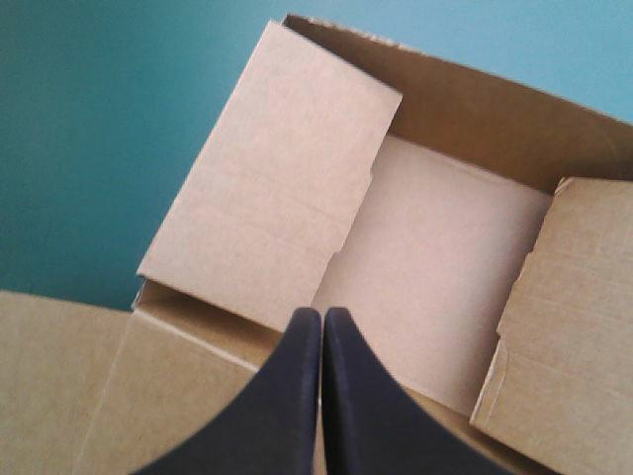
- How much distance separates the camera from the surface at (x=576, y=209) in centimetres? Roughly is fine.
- 32 cm
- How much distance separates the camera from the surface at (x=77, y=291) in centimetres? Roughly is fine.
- 38 cm
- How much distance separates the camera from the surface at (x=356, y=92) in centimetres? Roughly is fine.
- 30 cm
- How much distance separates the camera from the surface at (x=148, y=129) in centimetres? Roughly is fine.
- 42 cm
